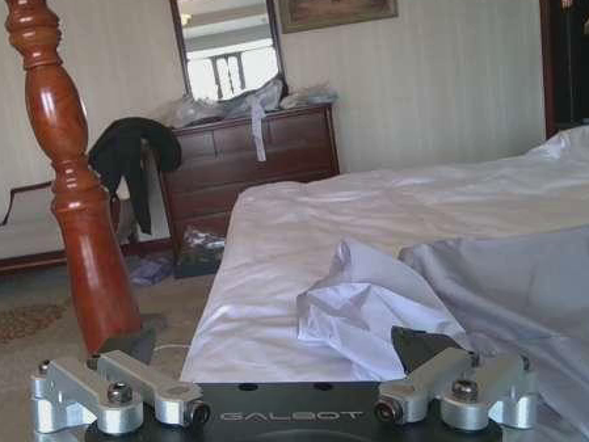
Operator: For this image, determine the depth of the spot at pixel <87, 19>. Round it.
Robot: 351 cm
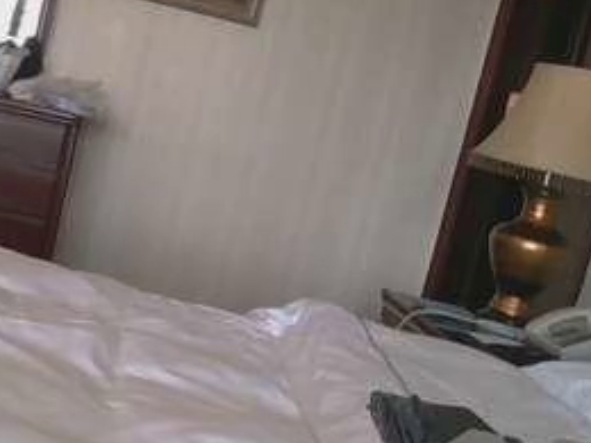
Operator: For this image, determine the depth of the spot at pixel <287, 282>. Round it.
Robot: 393 cm
